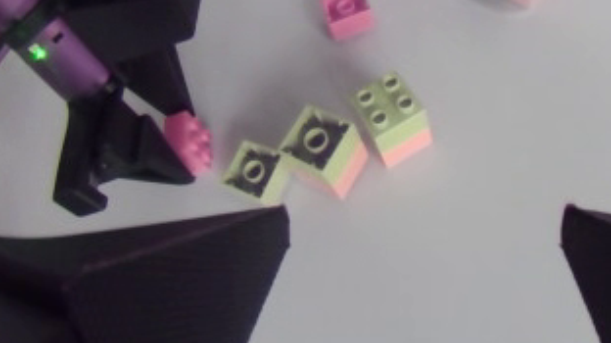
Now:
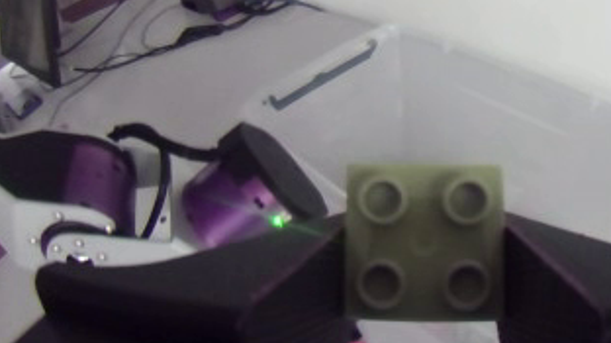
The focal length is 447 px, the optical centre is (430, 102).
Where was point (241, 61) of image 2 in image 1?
out of view
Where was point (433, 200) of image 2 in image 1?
moved
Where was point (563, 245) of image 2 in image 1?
on the gripper
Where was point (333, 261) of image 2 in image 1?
on the gripper
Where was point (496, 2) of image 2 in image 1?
out of view
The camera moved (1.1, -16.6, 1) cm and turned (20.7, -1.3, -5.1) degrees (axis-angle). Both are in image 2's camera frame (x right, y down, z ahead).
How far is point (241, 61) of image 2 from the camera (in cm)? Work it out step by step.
In image 1: out of view, so can't triangulate
Depth ≈ 75.8 cm
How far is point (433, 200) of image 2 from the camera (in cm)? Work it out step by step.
In image 1: it moved, so can't triangulate
Depth ≈ 8.3 cm
